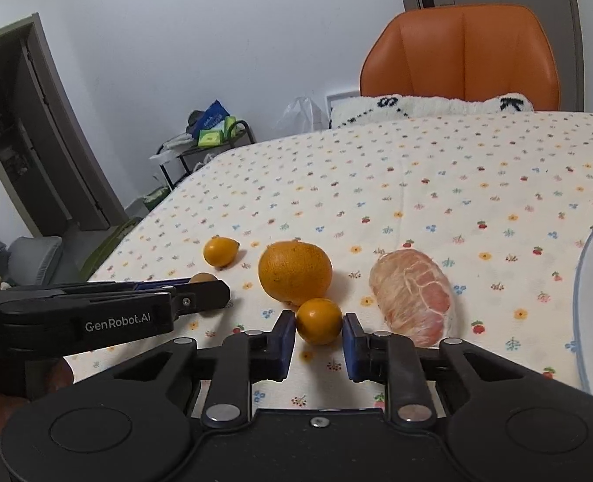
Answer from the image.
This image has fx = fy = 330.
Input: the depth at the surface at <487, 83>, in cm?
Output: 55.3 cm
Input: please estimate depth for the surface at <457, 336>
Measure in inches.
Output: 5.7 in
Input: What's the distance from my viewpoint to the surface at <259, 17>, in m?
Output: 1.419 m
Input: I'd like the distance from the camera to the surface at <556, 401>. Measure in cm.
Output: 4.7 cm
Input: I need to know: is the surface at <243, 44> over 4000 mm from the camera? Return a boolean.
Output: False
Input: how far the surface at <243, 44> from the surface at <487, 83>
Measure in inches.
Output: 55.9 in
